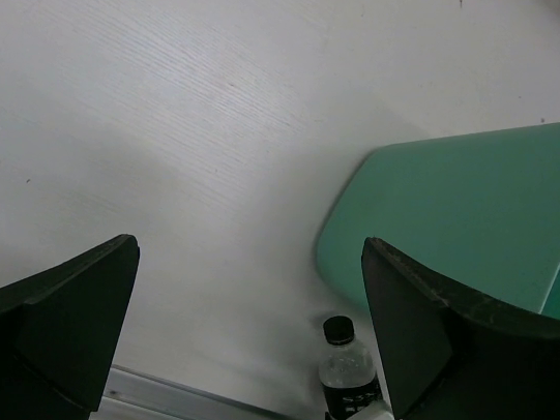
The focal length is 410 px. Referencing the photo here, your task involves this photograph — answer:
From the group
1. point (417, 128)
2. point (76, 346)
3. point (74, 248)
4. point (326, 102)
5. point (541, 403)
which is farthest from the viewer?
point (417, 128)

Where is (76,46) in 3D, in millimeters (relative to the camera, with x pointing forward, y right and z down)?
(336, -175, -141)

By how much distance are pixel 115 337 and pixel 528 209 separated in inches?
8.93

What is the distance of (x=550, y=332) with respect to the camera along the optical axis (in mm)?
63

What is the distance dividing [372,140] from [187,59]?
0.218 m

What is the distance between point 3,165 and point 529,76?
2.007 ft

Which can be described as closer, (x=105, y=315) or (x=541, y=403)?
(x=541, y=403)

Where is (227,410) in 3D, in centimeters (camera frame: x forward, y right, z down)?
(43.9, -5.7, 21.5)

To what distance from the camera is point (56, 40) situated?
33.0 centimetres

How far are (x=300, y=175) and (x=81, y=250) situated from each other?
227 millimetres

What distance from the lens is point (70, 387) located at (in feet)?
0.326

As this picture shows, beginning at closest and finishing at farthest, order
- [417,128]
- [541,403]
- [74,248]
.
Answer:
[541,403] → [74,248] → [417,128]

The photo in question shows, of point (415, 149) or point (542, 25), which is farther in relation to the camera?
point (542, 25)

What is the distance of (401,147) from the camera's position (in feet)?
1.367

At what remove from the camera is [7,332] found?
7.5 centimetres

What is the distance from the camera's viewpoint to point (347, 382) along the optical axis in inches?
17.54

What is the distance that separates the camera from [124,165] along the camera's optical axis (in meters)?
0.364

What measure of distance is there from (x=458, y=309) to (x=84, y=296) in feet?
0.297

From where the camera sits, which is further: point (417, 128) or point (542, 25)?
point (542, 25)

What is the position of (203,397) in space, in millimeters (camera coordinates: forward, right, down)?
(426, -80, 197)

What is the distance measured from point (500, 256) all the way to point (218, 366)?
303 millimetres

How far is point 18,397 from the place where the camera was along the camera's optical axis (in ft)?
0.258

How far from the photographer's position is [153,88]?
14.37 inches
